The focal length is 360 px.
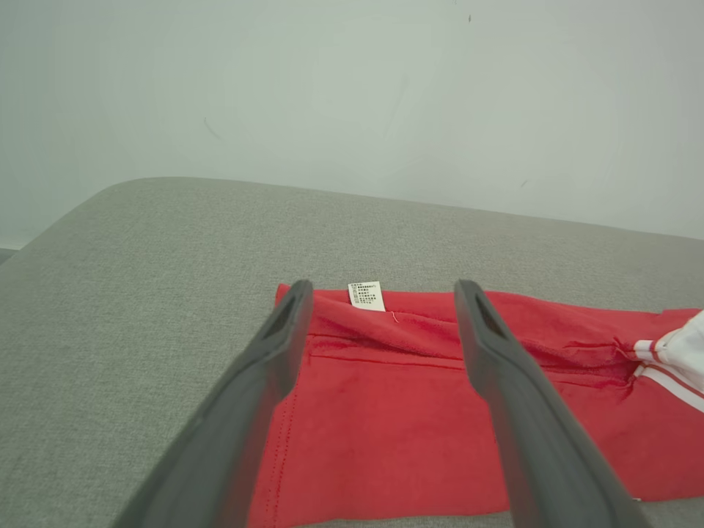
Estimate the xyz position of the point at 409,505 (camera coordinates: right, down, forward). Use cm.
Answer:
(2.9, 12.5, 18.3)

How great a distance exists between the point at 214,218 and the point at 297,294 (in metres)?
0.332

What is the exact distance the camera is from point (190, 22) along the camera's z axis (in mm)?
523

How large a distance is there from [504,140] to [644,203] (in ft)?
1.149

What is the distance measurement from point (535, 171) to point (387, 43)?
0.355 m

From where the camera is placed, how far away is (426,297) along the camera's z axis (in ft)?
0.936

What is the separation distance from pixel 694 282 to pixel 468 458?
0.414 m

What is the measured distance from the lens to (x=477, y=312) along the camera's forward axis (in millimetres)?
88

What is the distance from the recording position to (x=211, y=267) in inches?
12.70

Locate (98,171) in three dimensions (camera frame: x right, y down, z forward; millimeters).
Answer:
(-455, -167, 655)

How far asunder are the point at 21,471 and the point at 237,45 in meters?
0.565

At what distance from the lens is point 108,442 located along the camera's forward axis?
20.2 cm

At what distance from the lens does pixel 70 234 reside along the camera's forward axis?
36.4 centimetres

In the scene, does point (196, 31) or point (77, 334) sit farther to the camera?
point (196, 31)

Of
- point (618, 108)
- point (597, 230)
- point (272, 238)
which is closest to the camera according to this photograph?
point (272, 238)

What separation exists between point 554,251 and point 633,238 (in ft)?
0.625

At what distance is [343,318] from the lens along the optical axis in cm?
24.8

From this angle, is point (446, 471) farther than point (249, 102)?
No

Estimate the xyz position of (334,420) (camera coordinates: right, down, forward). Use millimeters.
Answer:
(-10, 90, 208)

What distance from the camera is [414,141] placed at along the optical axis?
61.7cm

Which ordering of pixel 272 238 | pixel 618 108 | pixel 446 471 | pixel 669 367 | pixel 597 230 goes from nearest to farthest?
pixel 446 471 < pixel 669 367 < pixel 272 238 < pixel 597 230 < pixel 618 108

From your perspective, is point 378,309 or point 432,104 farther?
point 432,104

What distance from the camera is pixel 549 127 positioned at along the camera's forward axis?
59.9 centimetres
